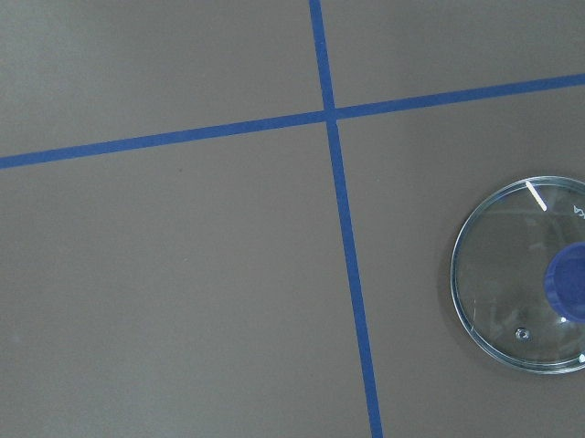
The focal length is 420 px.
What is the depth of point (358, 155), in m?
0.38
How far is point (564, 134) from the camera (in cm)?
38.2
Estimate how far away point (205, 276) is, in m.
0.38
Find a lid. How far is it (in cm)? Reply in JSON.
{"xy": [518, 253], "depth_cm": 38.1}
